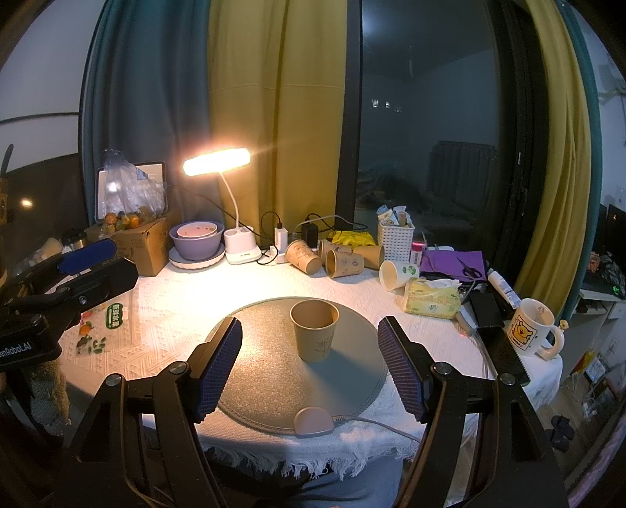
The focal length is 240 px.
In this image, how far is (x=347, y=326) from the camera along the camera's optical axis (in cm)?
43.6

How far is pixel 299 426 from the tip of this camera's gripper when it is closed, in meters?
0.210

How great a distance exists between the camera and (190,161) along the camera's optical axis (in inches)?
17.81

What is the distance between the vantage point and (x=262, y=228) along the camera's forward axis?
2.345 ft

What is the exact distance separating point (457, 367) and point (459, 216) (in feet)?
2.716

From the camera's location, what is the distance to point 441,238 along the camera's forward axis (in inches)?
37.22

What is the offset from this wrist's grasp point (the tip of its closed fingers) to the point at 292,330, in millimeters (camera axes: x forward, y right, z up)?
(296, -33, -98)

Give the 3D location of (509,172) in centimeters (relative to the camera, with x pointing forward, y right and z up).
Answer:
(76.6, 91.2, 38.6)

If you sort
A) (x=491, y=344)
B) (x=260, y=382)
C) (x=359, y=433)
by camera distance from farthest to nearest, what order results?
1. (x=491, y=344)
2. (x=260, y=382)
3. (x=359, y=433)

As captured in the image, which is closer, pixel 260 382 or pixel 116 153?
pixel 260 382

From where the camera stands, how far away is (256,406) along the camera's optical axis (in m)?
0.276

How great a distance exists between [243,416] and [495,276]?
0.606 meters

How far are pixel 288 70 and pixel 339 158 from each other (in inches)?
11.33

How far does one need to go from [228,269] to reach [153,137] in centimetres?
48.7

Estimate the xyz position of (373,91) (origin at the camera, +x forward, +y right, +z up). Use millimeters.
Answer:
(628, 206, 535)

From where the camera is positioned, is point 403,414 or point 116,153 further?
point 116,153

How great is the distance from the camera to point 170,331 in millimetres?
389

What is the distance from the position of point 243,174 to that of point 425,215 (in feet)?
2.304

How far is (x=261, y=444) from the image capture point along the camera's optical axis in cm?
22.8

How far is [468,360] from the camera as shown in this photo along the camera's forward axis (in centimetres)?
33.2

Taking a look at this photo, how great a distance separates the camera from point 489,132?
2.584 feet

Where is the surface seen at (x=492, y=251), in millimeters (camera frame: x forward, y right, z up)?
(943, 903, 23)

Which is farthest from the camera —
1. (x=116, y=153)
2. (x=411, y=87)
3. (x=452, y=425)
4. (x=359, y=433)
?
(x=411, y=87)

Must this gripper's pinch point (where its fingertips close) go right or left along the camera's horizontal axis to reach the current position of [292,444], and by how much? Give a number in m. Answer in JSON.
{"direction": "left", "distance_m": 0.023}

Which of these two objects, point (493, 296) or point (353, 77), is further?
point (353, 77)

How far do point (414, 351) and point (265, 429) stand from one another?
0.262m

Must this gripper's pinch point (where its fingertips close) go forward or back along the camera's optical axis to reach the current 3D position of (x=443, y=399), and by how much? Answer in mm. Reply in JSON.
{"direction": "back", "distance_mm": 74}
